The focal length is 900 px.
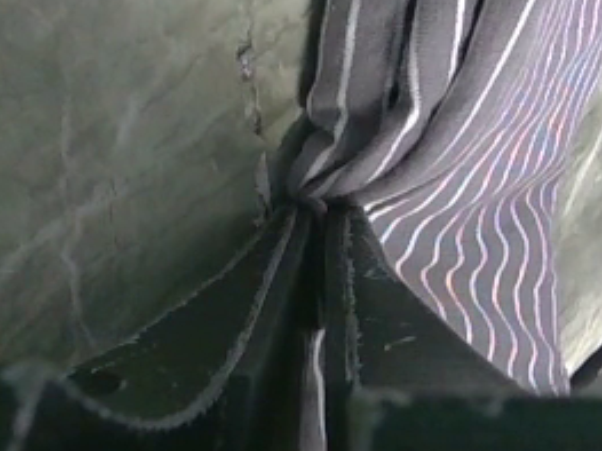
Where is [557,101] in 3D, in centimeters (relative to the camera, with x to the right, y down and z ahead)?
(5.1, -2.4, 17.4)

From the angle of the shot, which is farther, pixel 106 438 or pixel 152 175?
pixel 152 175

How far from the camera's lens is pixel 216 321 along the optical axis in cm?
9.4

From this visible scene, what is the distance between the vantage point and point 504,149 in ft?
0.55

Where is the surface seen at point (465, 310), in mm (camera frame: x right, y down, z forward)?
(33, 16, 180)

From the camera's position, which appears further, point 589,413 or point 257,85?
point 257,85

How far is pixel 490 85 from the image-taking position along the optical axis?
0.461 feet

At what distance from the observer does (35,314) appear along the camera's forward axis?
0.12 metres

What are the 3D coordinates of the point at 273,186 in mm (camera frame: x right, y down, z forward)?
(-4, -6, 145)

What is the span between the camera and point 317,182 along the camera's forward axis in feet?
0.47

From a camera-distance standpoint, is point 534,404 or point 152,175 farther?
point 152,175

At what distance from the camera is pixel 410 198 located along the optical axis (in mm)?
153

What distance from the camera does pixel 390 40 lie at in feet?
0.43

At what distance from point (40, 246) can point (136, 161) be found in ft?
0.05

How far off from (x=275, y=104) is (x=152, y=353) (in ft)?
0.19

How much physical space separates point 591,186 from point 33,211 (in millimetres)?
175

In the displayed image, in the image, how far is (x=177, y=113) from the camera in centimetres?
12.1

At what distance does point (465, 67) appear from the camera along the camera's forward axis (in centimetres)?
13.7

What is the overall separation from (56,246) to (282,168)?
40mm

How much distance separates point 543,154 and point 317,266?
6.8cm

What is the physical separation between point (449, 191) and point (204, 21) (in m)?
0.06
